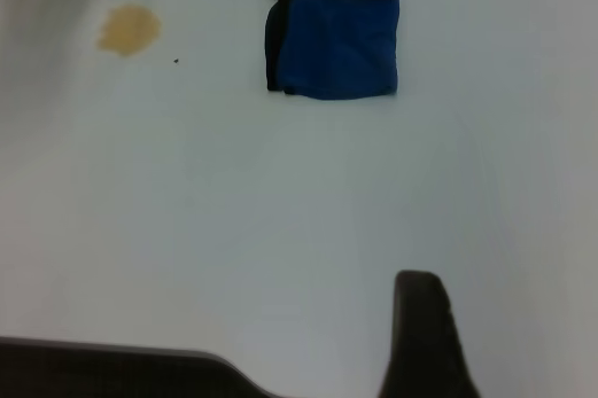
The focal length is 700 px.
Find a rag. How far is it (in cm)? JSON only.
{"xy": [334, 40], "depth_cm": 57.7}
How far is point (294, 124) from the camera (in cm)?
55.1
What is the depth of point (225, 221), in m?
0.51
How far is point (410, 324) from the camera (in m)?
0.10
